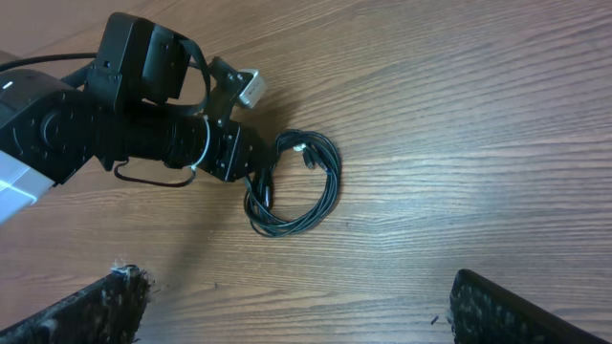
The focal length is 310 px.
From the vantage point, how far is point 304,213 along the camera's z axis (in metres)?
0.417

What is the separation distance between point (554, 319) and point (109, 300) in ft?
0.335

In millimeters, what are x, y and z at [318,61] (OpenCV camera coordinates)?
(22, -154, 439)

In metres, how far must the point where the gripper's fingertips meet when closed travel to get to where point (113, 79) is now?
0.254

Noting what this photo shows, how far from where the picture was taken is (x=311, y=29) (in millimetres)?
452

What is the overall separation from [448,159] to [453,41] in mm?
142

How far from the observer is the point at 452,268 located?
13.24 inches

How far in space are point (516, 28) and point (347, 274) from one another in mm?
342

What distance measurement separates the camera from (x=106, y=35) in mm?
262

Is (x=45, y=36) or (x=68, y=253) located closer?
(x=68, y=253)

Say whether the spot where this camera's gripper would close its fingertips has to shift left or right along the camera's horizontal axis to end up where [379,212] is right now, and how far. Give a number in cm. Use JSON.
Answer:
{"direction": "right", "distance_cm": 9.2}

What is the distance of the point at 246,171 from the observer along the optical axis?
0.376 metres

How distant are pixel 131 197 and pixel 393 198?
0.463 meters

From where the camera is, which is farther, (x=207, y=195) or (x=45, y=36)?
(x=45, y=36)

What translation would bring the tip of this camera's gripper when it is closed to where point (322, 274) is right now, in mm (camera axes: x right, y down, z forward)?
(25, 98, 301)

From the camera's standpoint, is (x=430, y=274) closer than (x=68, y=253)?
Yes

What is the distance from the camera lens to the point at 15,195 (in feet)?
0.735

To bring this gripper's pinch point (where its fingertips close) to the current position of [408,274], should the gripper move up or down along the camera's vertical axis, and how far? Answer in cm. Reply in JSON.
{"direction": "down", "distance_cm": 8.4}

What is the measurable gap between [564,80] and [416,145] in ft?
0.517

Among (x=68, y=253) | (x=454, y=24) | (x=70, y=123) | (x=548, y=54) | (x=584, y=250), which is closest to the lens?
(x=70, y=123)

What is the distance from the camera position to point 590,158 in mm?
300

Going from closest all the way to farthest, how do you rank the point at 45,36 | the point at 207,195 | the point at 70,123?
the point at 70,123, the point at 207,195, the point at 45,36

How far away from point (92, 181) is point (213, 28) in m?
0.388

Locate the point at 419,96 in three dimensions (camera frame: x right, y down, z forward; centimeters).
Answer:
(14.1, -8.9, 37.5)

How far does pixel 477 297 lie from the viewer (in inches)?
3.19

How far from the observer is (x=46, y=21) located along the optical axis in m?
0.685

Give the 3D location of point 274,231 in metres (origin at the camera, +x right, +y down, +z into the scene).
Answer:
(-0.039, 0.084, 0.428)
